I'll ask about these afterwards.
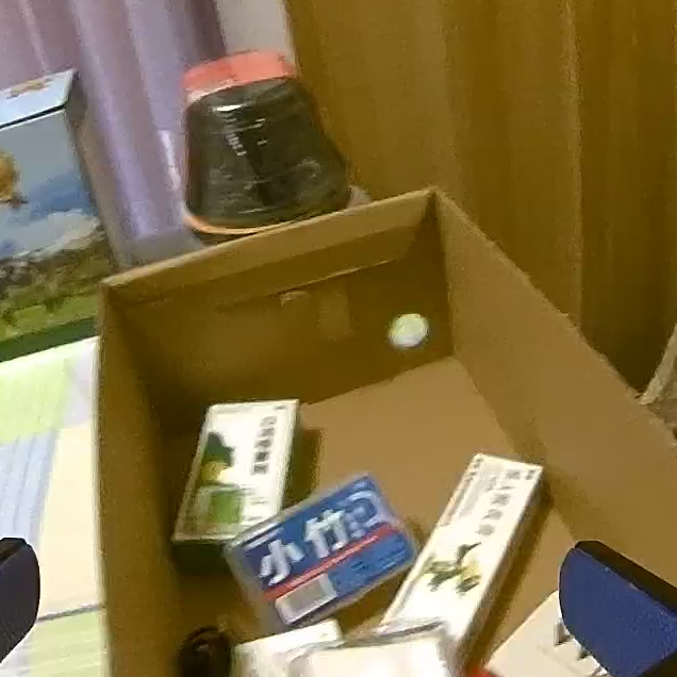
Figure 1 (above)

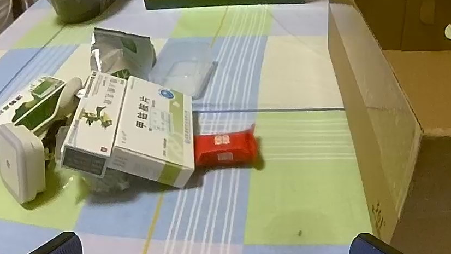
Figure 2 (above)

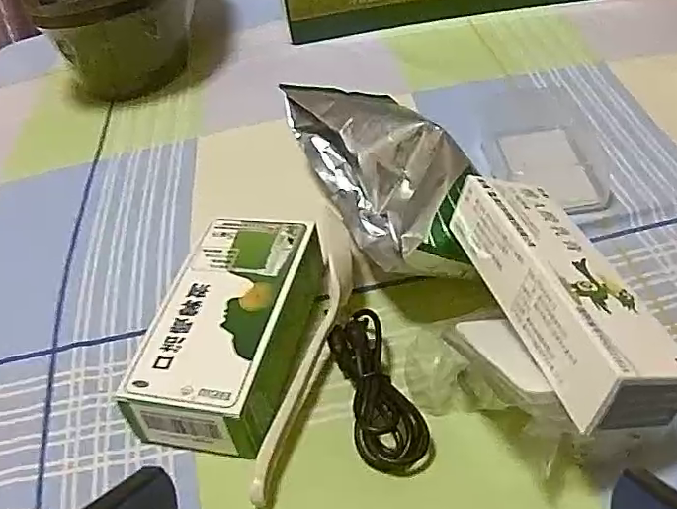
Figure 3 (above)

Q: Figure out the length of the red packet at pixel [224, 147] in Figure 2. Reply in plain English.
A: I'd put the red packet at pixel [224, 147] in Figure 2 at 2.3 inches.
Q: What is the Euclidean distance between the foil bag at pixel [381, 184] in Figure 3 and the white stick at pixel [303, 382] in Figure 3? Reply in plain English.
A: Estimated: 4.4 inches.
